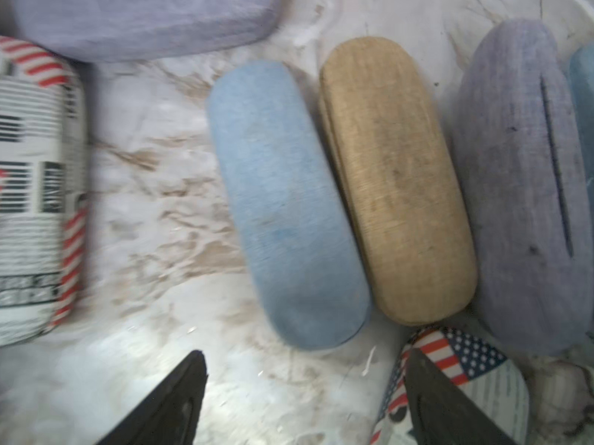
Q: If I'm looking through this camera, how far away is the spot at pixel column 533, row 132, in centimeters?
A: Around 10.7 centimeters.
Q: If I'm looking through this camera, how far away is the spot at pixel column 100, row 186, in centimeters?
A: Around 16.7 centimeters.
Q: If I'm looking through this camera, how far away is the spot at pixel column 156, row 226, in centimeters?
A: Around 16.4 centimeters.
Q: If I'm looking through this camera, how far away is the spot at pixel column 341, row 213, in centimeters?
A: Around 13.2 centimeters.
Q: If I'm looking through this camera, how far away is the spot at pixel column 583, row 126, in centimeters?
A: Around 14.9 centimeters.
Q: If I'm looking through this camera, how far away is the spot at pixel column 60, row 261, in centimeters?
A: Around 14.4 centimeters.
